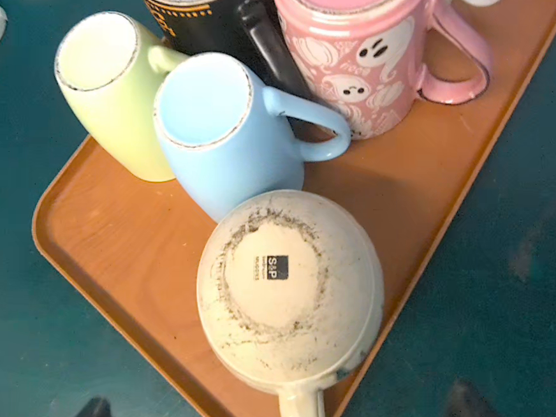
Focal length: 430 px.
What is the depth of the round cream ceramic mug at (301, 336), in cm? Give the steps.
Real size ≈ 8.4 cm
Edges: (197, 299), (363, 359)
Size in pixels = √((363 - 197)² + (359 - 299)²) = 177 px
Depth = focal length · real size / size in pixels = 430 · 8.4 / 177 = 20.4 cm
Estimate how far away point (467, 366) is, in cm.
25.6
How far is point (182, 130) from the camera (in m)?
0.23
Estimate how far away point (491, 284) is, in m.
0.27
